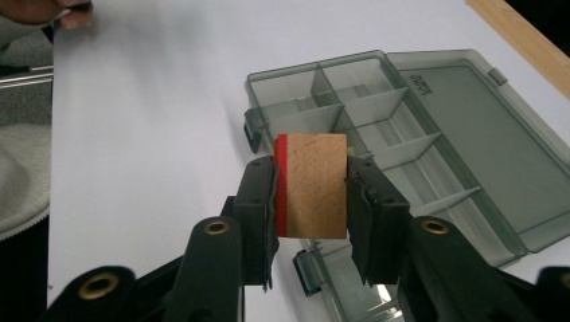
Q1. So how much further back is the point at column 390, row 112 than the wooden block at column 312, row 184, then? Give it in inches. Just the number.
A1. 7.3

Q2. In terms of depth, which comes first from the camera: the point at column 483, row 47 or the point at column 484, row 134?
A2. point at column 484, row 134

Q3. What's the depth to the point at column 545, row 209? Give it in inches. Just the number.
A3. 9.5

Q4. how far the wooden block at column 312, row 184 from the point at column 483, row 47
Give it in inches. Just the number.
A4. 15.0

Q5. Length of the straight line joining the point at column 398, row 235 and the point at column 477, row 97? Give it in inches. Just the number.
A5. 11.7

